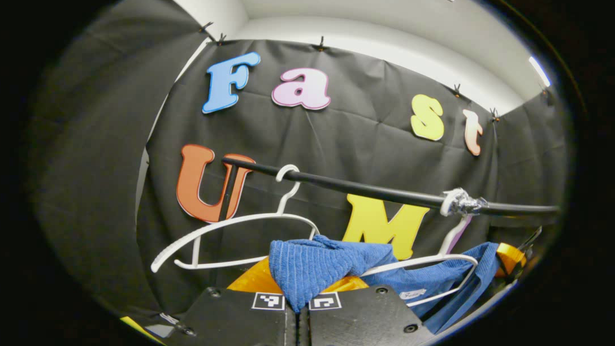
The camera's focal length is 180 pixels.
Measured from the camera, the farther of the spot at [245, 198] and the black rail at [378, 190] is the spot at [245, 198].
Depth comparison of the spot at [422, 195] and the spot at [367, 178]: the farther is the spot at [367, 178].
The straight-line distance between the black rail at [378, 190] and the spot at [412, 234] is 46.7 cm.
Taking depth into account, the spot at [245, 198] and the spot at [297, 151] are 22.9 cm apart.
From where the picture was taken, the spot at [334, 149] is about 55.5 cm away.
Along the camera's viewing axis, the spot at [412, 234] is 50.3 cm out.
In camera coordinates, the spot at [297, 151] has a depth of 55.2 cm.
